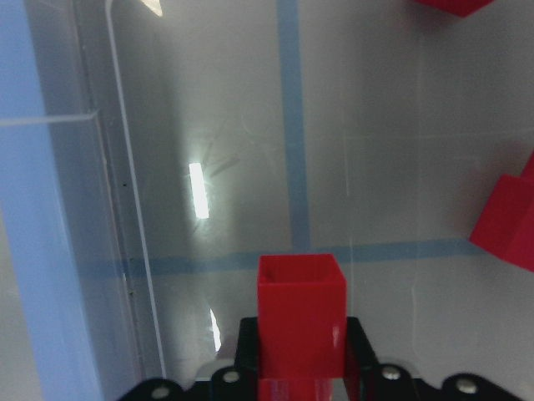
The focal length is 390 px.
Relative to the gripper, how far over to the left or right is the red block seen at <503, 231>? Right: 0.090m
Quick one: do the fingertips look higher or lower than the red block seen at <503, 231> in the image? Lower
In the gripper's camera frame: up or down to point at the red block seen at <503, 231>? Up
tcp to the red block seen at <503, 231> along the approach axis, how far About 0.015m
